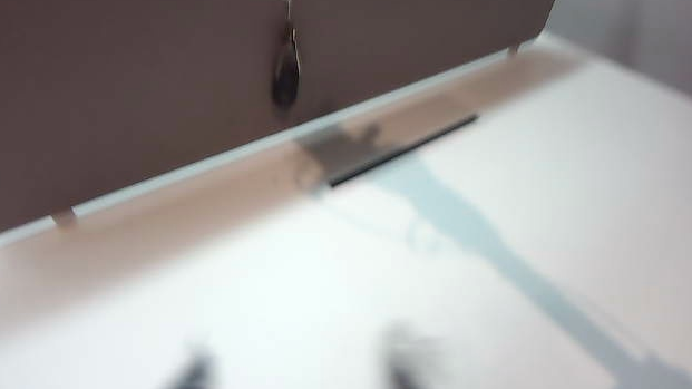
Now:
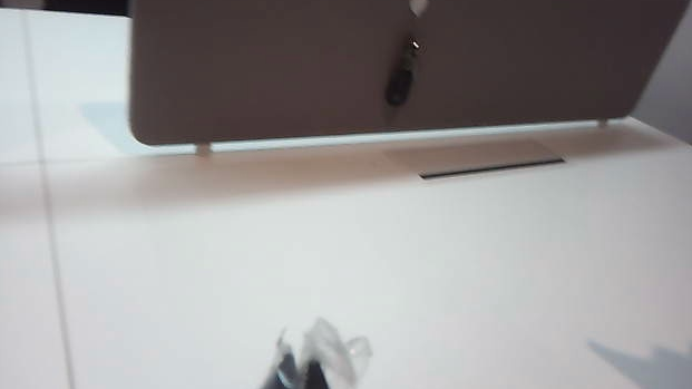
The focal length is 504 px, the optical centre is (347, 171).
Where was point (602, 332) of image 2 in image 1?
[530, 358]
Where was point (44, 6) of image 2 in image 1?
out of view
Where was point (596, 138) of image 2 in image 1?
[508, 74]
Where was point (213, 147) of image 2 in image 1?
[77, 212]
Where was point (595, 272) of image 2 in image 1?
[518, 273]
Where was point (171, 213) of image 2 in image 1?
[32, 335]
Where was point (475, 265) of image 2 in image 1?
[396, 304]
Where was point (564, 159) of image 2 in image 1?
[477, 115]
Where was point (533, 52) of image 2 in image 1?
[432, 6]
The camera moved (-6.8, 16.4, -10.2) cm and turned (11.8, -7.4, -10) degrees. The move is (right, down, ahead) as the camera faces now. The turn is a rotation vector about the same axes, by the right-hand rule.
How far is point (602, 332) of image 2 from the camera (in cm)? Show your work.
Match in image 1: (530, 358)
Lens distortion: small
Corrected for the turn = (530, 358) rotated by (-11.8, 7.4, 10) degrees = (582, 546)
Disparity in y = 546 − 332 = 214 px
Pixels from centre = 546 − 171 = 375 px
Depth = (focal length × move down − pixels from centre × move ahead) / disparity = (504 × 16.4 − 375 × (-10.2)) / 214 = (8265.6 − (-3825)) / 214 = 12090.6 / 214 = 56.5 cm
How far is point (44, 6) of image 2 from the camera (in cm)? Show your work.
Match in image 1: out of view, so can't triangulate
Depth ≈ 246.4 cm
